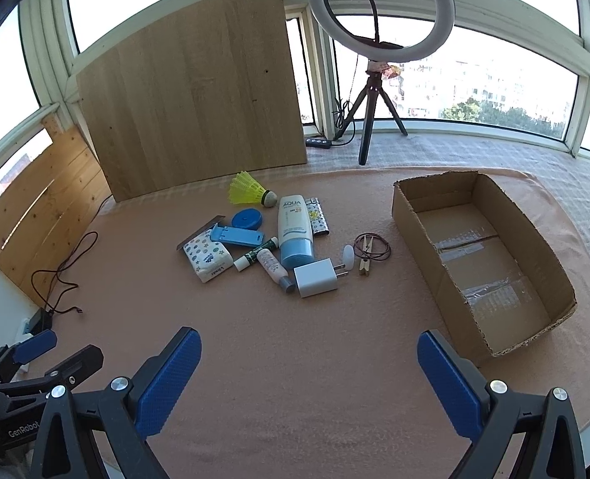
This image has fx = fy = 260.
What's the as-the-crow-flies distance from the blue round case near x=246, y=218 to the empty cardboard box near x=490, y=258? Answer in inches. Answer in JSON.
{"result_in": 15.0}
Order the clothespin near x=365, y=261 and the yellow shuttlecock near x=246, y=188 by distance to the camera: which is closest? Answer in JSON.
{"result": "clothespin"}
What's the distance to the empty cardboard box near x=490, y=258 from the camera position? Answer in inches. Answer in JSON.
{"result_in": 11.2}
